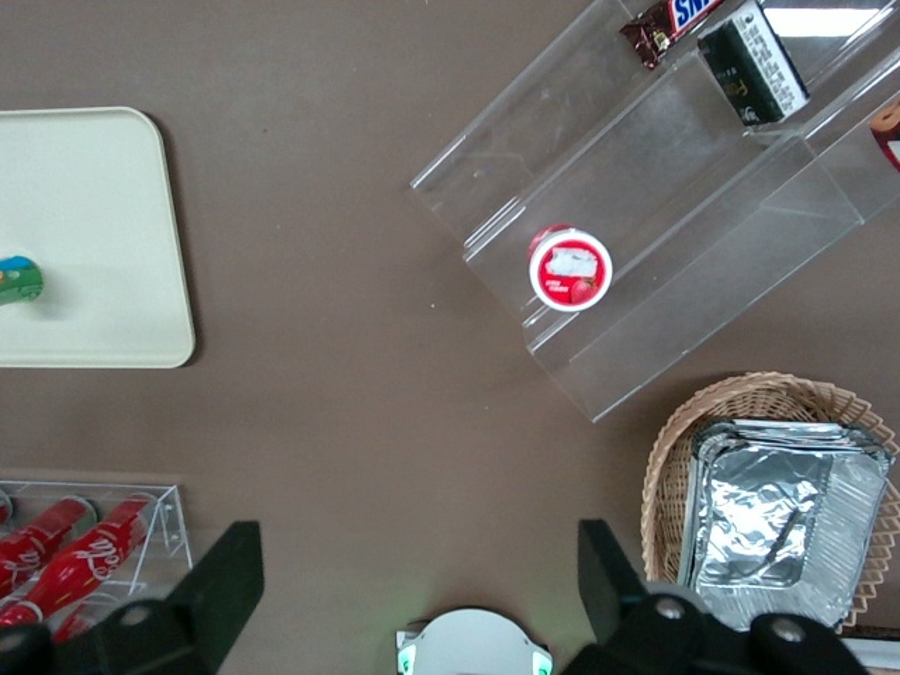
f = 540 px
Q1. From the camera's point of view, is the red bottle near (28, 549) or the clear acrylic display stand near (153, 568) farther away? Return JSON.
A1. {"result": "clear acrylic display stand"}

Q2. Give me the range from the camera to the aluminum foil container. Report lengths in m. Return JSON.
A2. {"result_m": 0.523}

